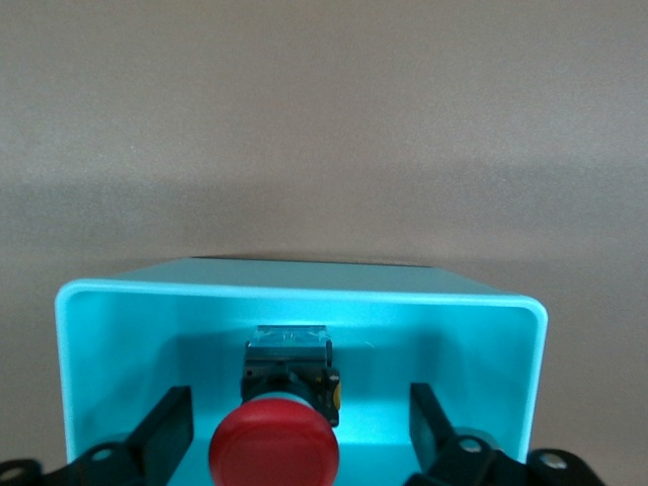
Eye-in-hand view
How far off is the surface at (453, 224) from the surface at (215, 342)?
Around 12 cm, point to point.
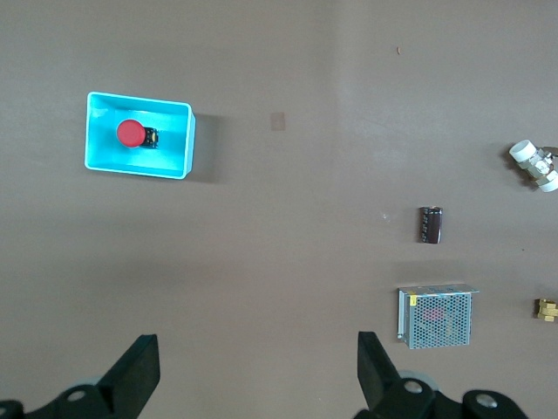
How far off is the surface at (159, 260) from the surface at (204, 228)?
Around 9 cm, point to point.
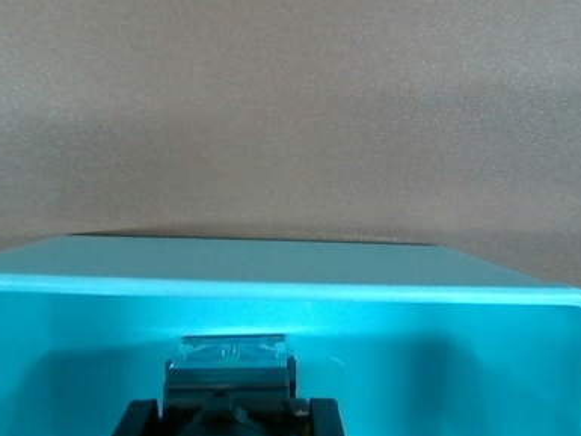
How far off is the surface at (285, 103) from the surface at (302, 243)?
Around 4 cm, point to point.
